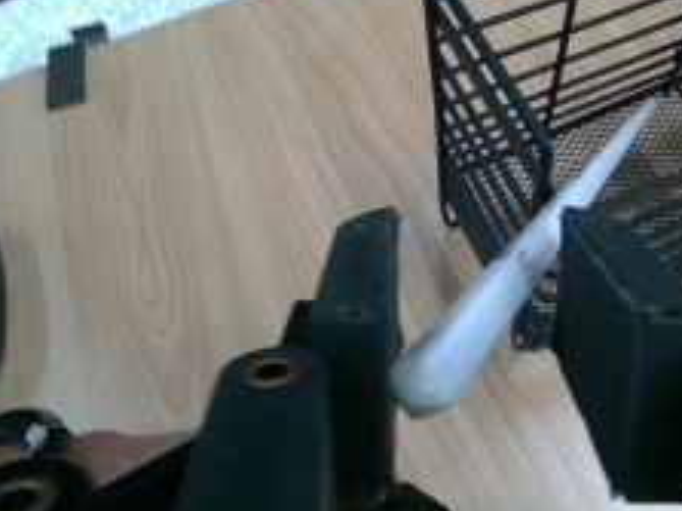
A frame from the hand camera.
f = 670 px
<question>Distance of the point at 313,19 from the lens?
A) 367 millimetres
B) 171 millimetres
C) 789 millimetres</question>
<answer>A</answer>
<question>Distance of the point at 463,350 from the lens?
A) 32 millimetres
B) 140 millimetres
C) 67 millimetres
D) 293 millimetres</question>
<answer>C</answer>
<question>Distance of the point at 151,32 from the lens?
A) 385 millimetres
B) 253 millimetres
C) 584 millimetres</question>
<answer>A</answer>
<question>Distance of the point at 662,362 from the lens?
A) 126 millimetres
B) 70 millimetres
C) 39 millimetres</question>
<answer>B</answer>
<question>Distance of the point at 552,362 from the lens?
A) 391 millimetres
B) 257 millimetres</question>
<answer>B</answer>
<question>Distance of the point at 628,166 from the lens?
A) 286 millimetres
B) 906 millimetres
C) 509 millimetres
D) 1612 millimetres</question>
<answer>A</answer>
